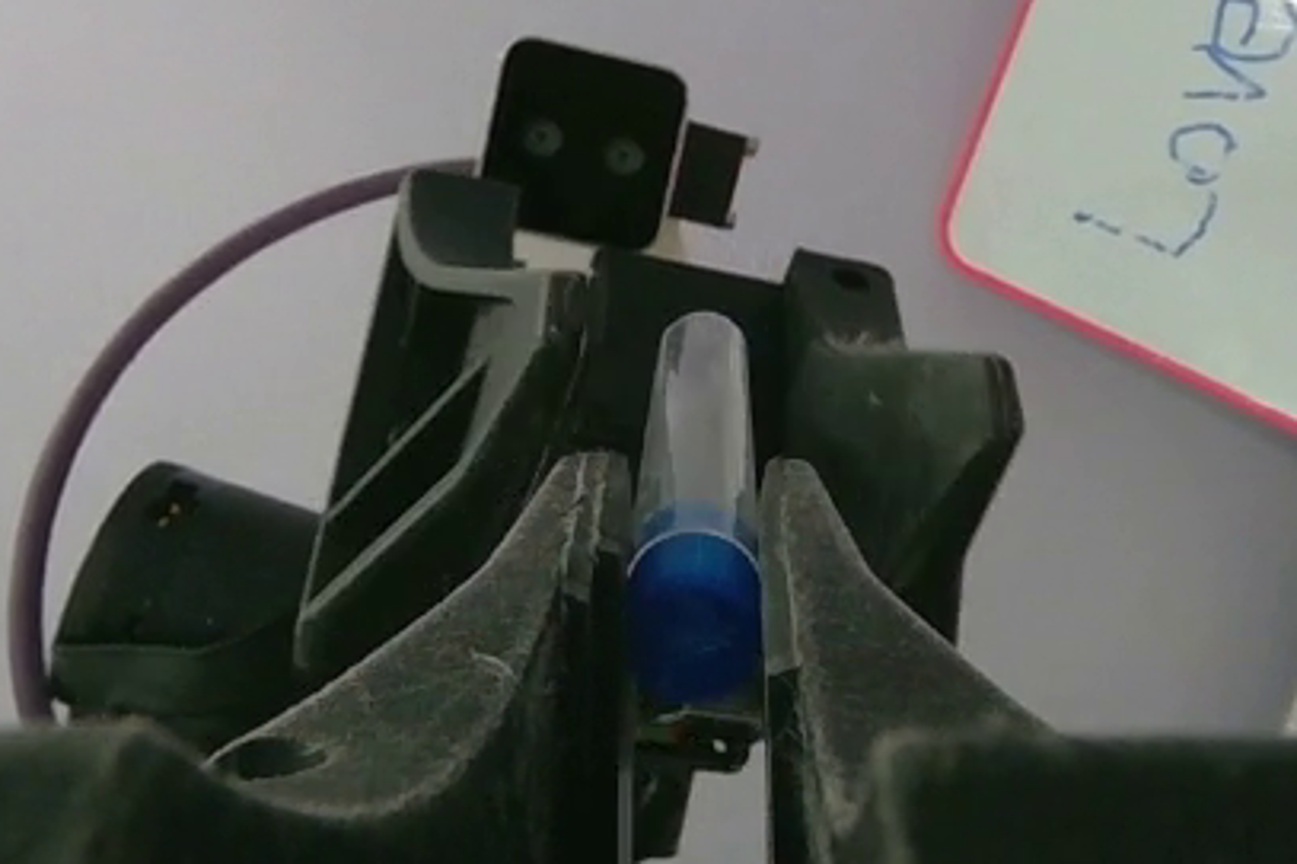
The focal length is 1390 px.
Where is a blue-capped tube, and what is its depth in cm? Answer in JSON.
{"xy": [699, 543], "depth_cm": 12.4}
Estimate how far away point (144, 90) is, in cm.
66.1
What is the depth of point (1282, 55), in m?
0.586
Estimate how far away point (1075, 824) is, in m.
0.033
